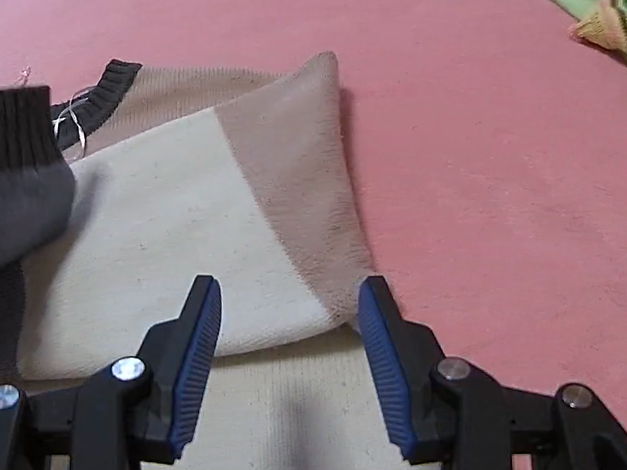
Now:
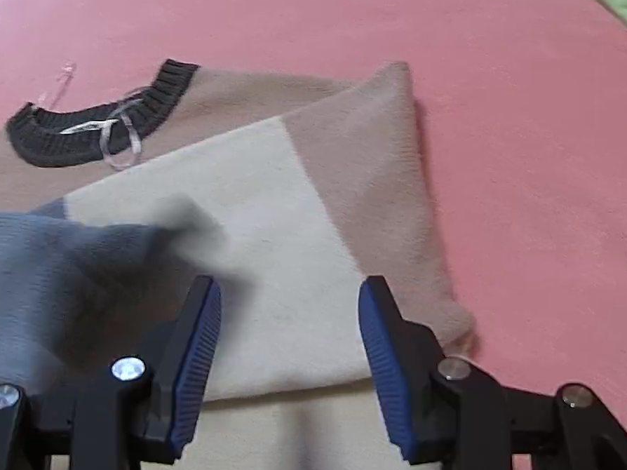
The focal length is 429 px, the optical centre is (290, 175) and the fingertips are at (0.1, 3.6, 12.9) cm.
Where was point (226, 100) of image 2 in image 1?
[166, 95]
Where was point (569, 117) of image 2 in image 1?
[501, 99]
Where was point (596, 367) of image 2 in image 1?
[535, 335]
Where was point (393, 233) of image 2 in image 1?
[312, 207]
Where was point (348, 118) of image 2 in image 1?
[275, 106]
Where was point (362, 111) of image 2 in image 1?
[289, 99]
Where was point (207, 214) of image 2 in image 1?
[144, 199]
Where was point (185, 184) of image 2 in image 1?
[125, 173]
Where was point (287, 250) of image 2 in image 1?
[216, 227]
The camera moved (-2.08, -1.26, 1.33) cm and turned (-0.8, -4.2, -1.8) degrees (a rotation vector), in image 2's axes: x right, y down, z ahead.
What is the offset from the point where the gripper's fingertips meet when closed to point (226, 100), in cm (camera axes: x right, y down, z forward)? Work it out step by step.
Same point in image 1: (166, 95)
Lens distortion: too large to triangulate
Depth ≈ 27.5 cm
Right of the camera = (x − centre x) × depth / focal length = (226 − 290) × 27.5 / 429 = -4.1 cm
Down from the camera = (y − centre y) × depth / focal length = (100 − 175) × 27.5 / 429 = -4.8 cm
Offset = (right, down, depth) − fingertips = (-4.1, -4.8, 27.5) − (0.1, 3.6, 12.9) = (-4.2, -8.4, 14.6) cm
Between the fingers? no
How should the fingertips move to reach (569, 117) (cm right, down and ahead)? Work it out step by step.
Same point in image 1: (501, 99)
Lens distortion: too large to triangulate
Depth ≈ 23.0 cm
Right of the camera ≈ 17.8 cm
Down from the camera ≈ -3.7 cm
Offset = (right, down, depth) − fingertips = (17.8, -3.7, 23.0) − (0.1, 3.6, 12.9) = (17.7, -7.3, 10.1) cm
Between the fingers? no
